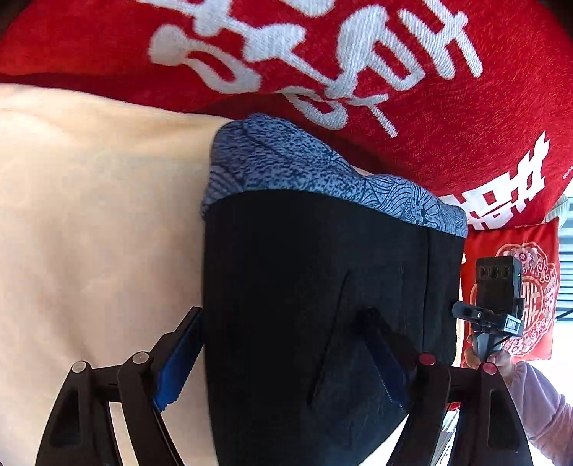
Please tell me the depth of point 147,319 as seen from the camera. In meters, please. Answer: It's 0.112 m away.
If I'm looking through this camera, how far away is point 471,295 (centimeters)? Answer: Somewhere near 41.6 cm.
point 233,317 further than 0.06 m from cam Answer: yes
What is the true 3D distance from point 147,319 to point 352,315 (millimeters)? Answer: It comes to 111 mm.
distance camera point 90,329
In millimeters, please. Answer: Close to 88 mm.
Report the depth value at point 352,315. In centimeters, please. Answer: I'd estimate 10.4 cm.
